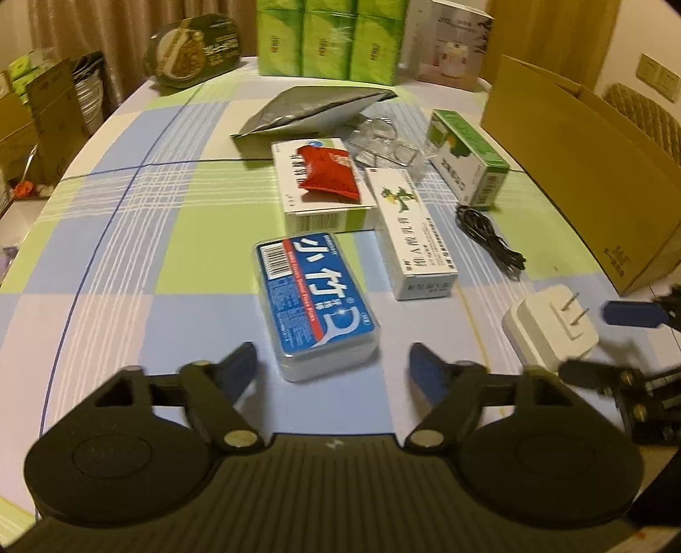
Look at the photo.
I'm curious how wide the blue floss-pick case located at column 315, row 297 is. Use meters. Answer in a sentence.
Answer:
To fit around the blue floss-pick case located at column 315, row 297, the fingers should spread 0.052 m.
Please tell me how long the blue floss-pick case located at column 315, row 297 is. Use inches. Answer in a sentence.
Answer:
A ruler laid along the blue floss-pick case located at column 315, row 297 would read about 3.3 in.
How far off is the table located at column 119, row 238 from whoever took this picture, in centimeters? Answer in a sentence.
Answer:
Along the camera's viewing axis, the table located at column 119, row 238 is 22.6 cm out.
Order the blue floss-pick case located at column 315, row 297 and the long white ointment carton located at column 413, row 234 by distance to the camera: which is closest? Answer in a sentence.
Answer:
Measured from the camera, the closer of the blue floss-pick case located at column 315, row 297 and the long white ointment carton located at column 413, row 234 is the blue floss-pick case.
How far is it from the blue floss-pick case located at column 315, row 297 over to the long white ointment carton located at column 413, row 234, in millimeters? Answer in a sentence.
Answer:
The straight-line distance between the blue floss-pick case located at column 315, row 297 and the long white ointment carton located at column 413, row 234 is 90 mm.
